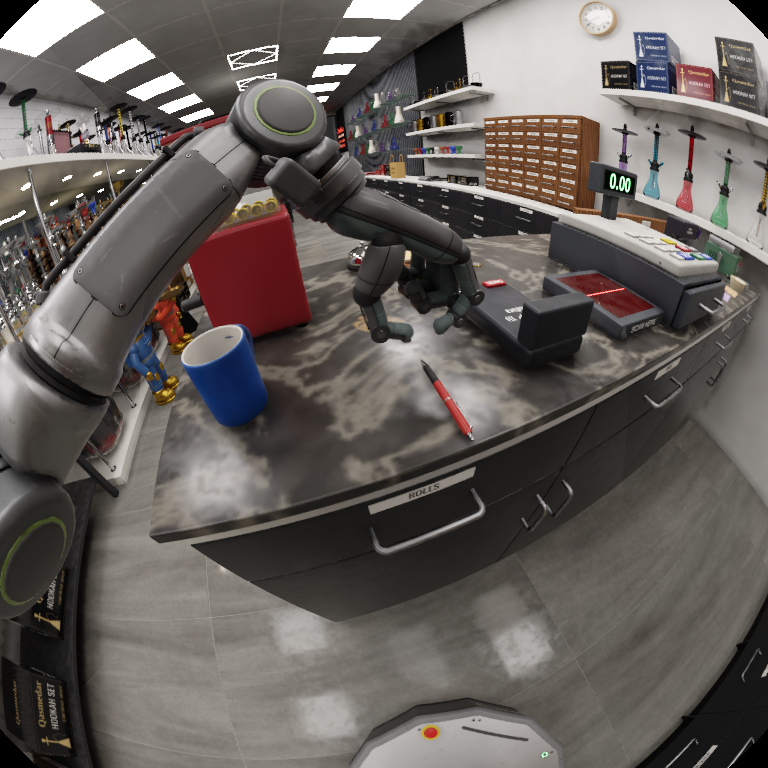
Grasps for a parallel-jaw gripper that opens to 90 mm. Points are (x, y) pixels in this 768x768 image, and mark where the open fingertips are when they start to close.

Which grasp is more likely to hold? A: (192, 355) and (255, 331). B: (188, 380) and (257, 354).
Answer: B

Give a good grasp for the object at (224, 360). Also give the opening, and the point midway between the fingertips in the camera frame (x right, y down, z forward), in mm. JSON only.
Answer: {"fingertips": [[188, 383], [255, 348]], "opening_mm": 90, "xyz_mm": [-184, -21, 321]}

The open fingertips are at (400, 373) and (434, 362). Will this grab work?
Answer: No

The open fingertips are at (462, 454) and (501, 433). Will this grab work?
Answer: No

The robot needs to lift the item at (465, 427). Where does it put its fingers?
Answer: [[431, 401], [456, 393]]

